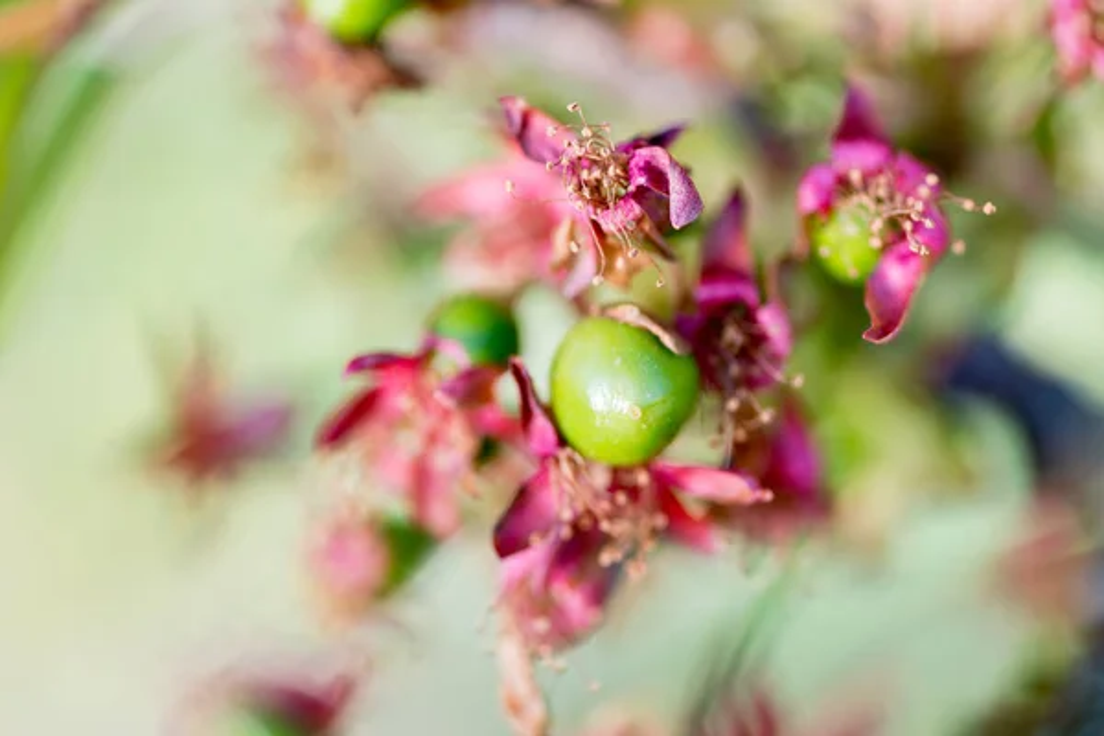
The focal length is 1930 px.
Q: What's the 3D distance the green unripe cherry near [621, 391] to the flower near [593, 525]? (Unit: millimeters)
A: around 12 mm
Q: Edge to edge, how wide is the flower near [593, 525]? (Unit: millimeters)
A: around 14 mm
